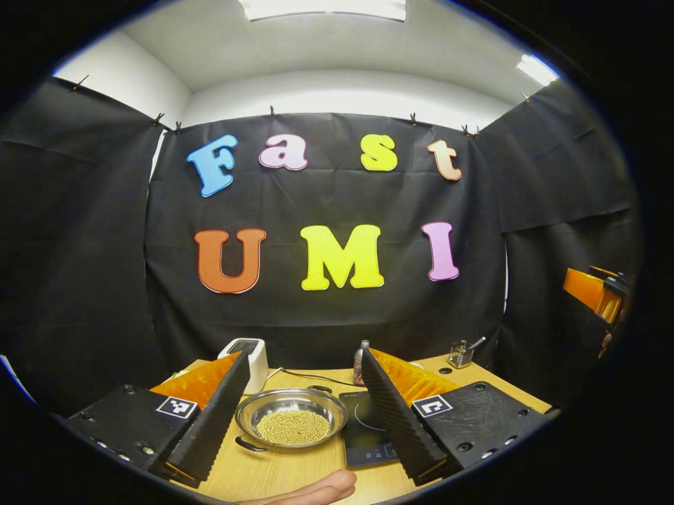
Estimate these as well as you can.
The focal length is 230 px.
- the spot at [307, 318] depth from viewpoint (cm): 86
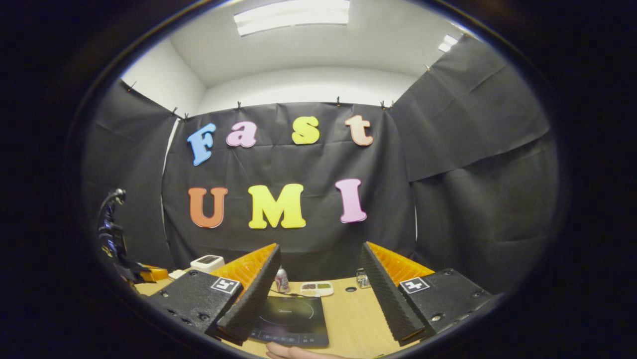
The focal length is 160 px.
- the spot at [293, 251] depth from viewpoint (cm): 91
